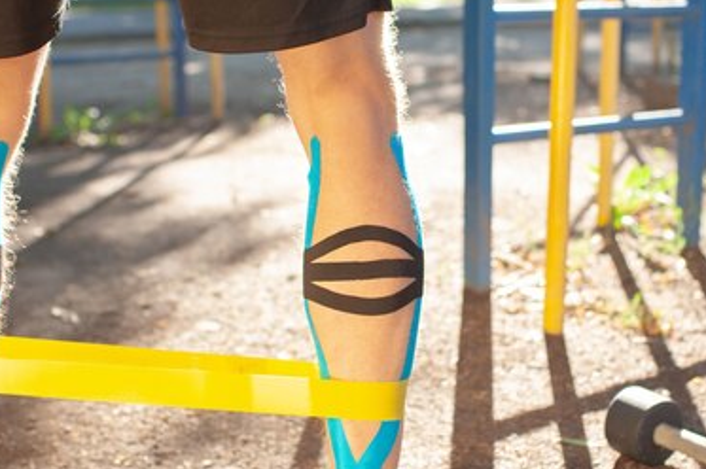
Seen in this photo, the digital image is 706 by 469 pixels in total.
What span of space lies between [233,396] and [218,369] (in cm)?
6

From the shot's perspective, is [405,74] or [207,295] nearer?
[207,295]

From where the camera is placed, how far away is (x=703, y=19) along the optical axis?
3.30 m

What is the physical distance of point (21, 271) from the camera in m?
3.36

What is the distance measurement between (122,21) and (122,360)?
11.3m

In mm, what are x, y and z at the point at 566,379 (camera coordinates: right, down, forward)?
(442, 299, 2497)

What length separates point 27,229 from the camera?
12.3ft

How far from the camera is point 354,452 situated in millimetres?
1460

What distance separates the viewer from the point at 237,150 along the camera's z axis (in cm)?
523

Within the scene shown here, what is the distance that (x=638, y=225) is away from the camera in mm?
3649

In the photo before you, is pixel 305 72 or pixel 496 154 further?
pixel 496 154

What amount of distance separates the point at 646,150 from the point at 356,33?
3822 mm

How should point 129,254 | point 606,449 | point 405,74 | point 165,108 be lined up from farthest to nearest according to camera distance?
point 405,74 → point 165,108 → point 129,254 → point 606,449

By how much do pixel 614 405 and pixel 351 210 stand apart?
83cm

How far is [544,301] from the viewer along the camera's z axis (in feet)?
9.44

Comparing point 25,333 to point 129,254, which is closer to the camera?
point 25,333

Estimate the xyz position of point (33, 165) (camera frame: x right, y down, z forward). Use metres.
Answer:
(-1.27, -0.27, 4.92)

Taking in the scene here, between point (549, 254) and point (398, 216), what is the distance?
138 centimetres

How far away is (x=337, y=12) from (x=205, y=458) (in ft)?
3.47

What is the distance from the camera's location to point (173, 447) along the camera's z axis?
2.20 meters

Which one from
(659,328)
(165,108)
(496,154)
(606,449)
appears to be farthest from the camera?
(165,108)

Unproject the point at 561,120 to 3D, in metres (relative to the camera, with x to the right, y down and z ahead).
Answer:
(0.46, -0.26, 2.71)

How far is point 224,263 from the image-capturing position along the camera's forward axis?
3431mm
